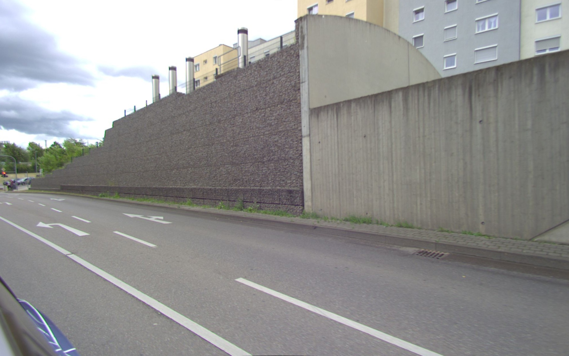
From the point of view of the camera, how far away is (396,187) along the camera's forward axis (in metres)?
7.12

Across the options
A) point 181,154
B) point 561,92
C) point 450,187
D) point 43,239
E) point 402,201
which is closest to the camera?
point 561,92

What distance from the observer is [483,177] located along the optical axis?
583 cm

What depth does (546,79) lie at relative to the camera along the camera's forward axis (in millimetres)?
5145

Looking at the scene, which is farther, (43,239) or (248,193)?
(248,193)

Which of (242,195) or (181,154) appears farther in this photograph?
(181,154)

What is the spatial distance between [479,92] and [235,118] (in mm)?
8797

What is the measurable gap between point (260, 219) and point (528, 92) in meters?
6.97

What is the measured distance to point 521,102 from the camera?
17.6 ft

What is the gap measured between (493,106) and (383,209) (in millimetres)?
3097

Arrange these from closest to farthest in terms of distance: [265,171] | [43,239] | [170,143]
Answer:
[43,239]
[265,171]
[170,143]

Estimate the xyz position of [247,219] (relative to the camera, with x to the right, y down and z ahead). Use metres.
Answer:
(-1.06, 1.35, 9.64)

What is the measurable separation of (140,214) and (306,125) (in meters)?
8.95

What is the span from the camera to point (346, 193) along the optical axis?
810 cm

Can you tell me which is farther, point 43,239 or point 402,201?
point 43,239

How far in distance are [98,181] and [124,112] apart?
6466 millimetres

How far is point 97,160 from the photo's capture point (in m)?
27.6

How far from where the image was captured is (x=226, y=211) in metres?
11.5

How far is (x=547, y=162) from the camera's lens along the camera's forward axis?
5178mm

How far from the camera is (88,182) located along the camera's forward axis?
2881 cm

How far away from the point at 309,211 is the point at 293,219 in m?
0.55

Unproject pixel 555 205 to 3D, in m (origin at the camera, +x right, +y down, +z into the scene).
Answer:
(4.76, 0.47, 5.12)

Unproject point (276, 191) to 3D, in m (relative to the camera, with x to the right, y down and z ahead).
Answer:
(-0.14, 0.47, 9.98)
